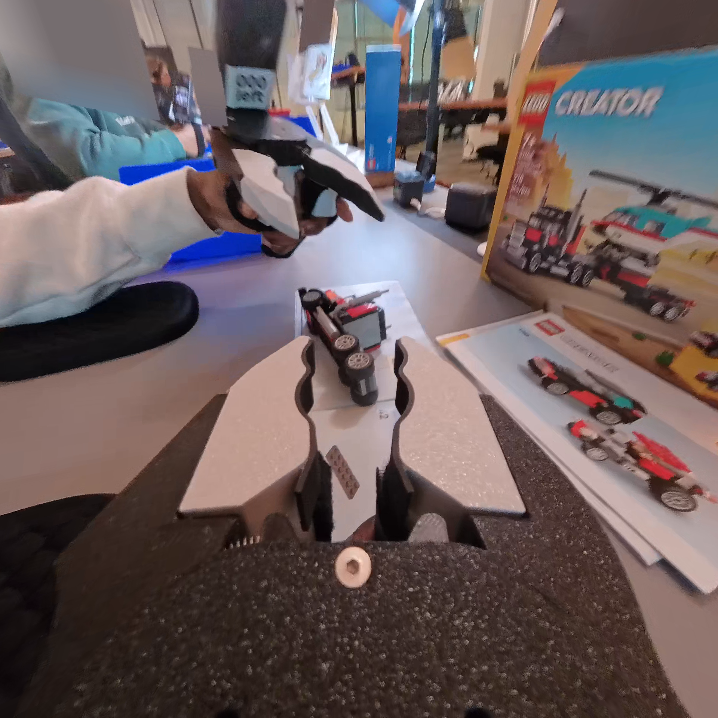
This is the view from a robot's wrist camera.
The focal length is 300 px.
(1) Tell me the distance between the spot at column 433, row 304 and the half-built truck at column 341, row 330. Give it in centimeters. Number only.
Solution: 14.0
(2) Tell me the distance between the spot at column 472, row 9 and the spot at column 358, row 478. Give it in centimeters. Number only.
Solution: 664.0
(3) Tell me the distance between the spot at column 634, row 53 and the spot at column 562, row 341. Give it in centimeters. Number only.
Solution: 26.7
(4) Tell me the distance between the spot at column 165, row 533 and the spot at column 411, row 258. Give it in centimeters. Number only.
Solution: 43.2
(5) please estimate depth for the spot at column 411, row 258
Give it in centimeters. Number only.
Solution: 43.5
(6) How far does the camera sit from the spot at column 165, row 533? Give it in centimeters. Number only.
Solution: 5.8
